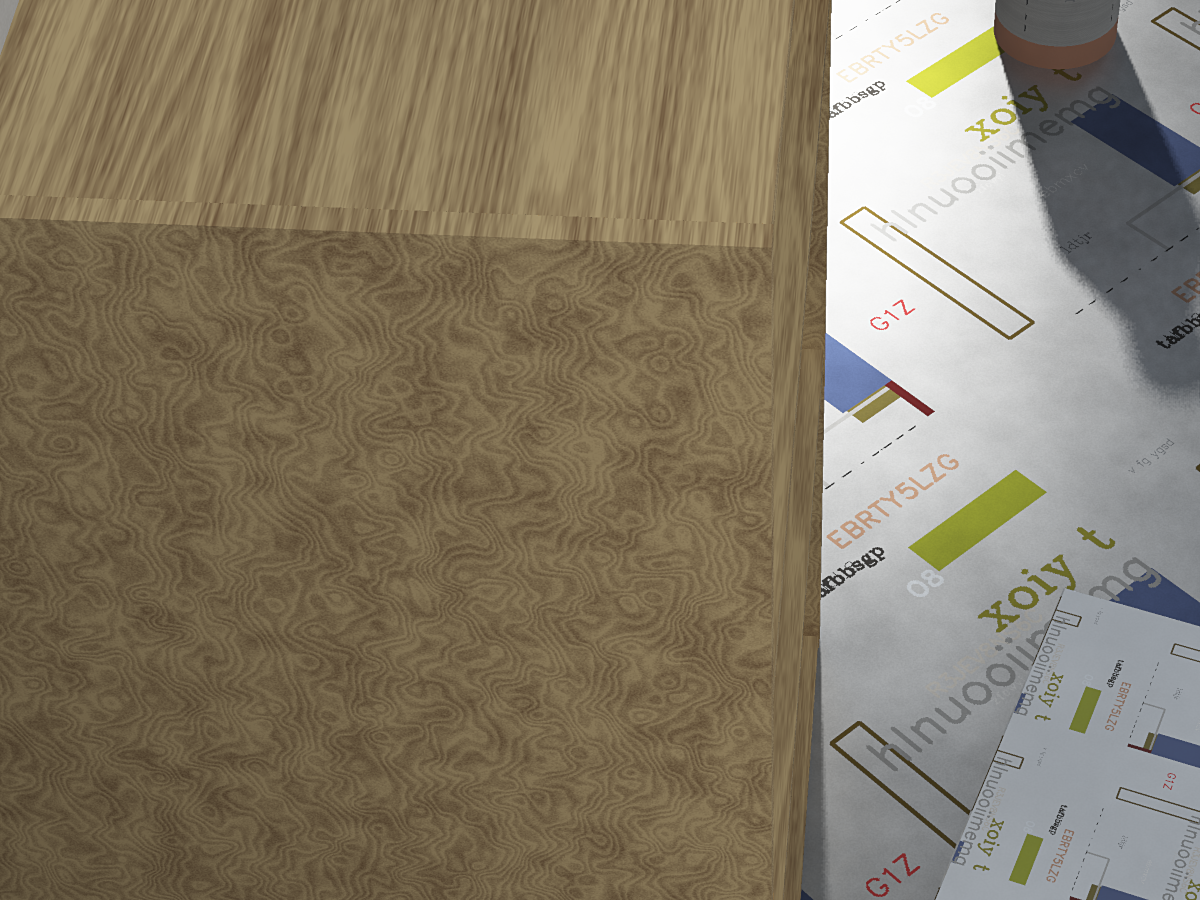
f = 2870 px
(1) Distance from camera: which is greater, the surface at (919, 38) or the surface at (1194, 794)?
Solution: surface at (919, 38)
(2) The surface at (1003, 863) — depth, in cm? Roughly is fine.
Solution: 107
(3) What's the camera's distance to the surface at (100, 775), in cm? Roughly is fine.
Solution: 80
